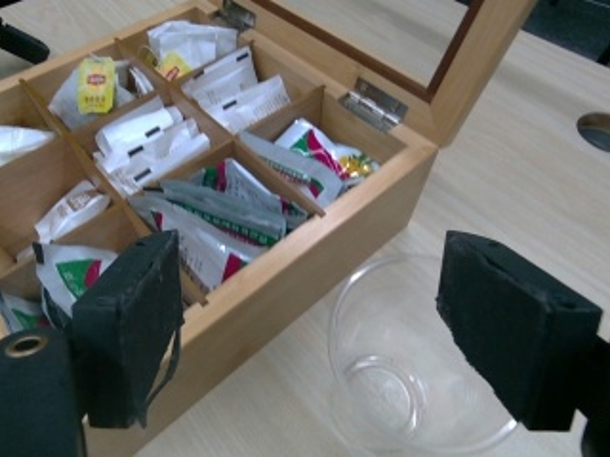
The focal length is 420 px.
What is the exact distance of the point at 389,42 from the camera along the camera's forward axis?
418 mm

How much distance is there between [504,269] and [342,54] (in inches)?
8.21

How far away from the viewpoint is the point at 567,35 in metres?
1.587

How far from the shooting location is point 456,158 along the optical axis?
0.330 m

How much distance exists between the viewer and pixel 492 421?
224mm

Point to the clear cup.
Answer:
(405, 366)

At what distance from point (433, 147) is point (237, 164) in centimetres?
10.7

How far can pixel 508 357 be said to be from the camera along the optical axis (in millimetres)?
79

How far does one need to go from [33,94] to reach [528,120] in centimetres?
37.6

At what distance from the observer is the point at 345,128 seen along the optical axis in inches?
10.22

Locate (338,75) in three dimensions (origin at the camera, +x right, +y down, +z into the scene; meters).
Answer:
(0.020, -0.096, 0.261)

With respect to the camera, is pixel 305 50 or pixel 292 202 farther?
pixel 305 50

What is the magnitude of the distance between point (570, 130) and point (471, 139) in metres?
0.083

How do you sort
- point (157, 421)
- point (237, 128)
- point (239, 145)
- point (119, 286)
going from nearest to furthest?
point (119, 286), point (157, 421), point (239, 145), point (237, 128)

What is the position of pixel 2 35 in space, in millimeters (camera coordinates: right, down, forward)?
(-273, -175, 352)

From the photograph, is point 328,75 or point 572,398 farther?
point 328,75

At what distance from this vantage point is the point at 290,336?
0.243 meters

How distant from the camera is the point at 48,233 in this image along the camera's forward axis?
237mm
